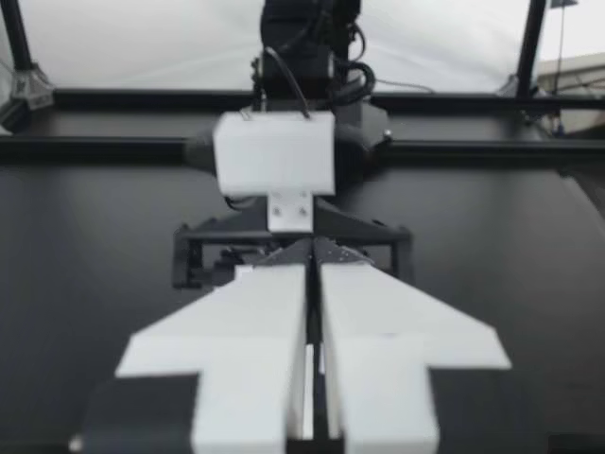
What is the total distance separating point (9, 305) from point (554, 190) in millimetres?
577

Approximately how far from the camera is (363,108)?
0.823m

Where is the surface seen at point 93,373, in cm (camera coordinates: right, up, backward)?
(-17.5, -11.5, -46.3)

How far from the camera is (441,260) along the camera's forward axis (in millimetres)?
583

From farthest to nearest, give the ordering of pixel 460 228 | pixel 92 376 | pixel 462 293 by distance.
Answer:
pixel 460 228, pixel 462 293, pixel 92 376

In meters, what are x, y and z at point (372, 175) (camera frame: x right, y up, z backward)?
(0.062, 0.058, -0.724)

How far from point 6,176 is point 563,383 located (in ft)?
2.117

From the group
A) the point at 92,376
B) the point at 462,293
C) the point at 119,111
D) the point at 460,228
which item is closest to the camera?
the point at 92,376

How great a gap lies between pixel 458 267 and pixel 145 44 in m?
0.662

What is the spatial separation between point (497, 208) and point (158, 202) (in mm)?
374

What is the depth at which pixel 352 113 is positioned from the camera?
2.438 ft

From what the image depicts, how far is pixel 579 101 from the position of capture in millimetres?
888

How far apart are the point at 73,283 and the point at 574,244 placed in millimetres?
486

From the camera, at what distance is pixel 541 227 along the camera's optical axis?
0.630 m

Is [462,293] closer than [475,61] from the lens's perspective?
Yes

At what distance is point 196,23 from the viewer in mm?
978

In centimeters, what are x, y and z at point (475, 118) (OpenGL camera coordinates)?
(22.0, 15.0, -86.1)

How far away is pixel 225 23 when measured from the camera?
0.992 m

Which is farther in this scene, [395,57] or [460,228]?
[395,57]

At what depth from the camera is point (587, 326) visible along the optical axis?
0.506 m

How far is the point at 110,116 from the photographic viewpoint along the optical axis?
2.844ft

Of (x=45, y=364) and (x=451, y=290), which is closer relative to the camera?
(x=45, y=364)

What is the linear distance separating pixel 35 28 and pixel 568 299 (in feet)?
2.732
